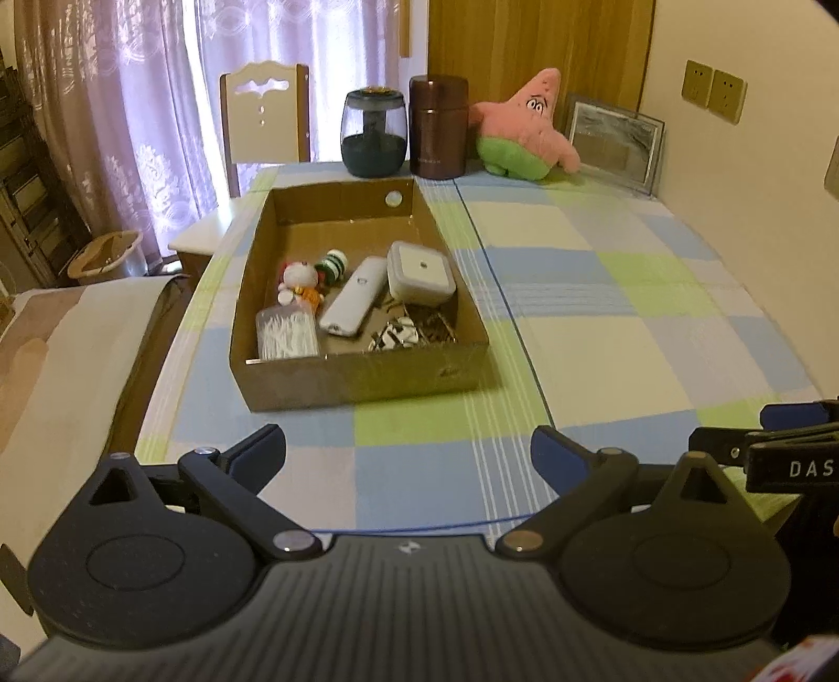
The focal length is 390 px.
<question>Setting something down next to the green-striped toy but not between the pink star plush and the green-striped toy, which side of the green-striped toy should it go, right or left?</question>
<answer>Left.</answer>
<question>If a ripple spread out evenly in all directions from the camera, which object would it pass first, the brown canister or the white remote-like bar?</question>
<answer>The white remote-like bar.</answer>
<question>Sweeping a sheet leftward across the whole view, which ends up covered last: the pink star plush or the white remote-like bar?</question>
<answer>The white remote-like bar.</answer>
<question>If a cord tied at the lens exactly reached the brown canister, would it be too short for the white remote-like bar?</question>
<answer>No.</answer>
